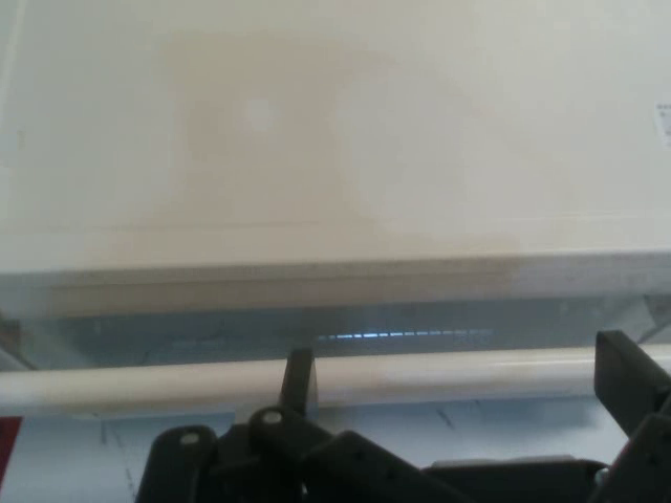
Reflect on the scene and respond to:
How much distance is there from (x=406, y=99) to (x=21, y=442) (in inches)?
17.05

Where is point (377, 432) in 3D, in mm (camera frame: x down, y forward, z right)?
(160, 559, 37)

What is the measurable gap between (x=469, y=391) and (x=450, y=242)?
0.227ft

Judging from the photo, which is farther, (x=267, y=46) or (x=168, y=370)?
(x=267, y=46)

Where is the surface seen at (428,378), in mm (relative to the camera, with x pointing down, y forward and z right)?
(58, 288, 42)

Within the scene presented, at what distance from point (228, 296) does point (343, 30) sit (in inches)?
6.10

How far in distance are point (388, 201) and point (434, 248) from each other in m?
0.032

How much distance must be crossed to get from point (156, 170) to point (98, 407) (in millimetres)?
110

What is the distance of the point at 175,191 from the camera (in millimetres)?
298

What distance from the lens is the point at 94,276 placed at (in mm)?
284

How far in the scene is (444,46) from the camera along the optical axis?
0.342 meters

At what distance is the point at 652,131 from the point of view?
0.327 metres

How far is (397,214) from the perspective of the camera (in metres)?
0.300

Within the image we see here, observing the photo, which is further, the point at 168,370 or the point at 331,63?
the point at 331,63

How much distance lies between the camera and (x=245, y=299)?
1.017 feet

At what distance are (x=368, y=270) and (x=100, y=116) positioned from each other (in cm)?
15.0

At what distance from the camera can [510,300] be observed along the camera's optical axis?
1.205 feet

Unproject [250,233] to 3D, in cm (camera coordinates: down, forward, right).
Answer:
(-0.8, 29.1, -4.0)

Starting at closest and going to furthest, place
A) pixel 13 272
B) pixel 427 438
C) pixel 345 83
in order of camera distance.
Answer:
1. pixel 13 272
2. pixel 345 83
3. pixel 427 438

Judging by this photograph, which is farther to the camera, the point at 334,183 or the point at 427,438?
the point at 427,438

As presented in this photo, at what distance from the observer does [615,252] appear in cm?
30.0

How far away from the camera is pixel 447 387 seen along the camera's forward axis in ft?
0.952

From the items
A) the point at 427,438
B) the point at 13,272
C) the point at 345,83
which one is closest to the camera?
the point at 13,272
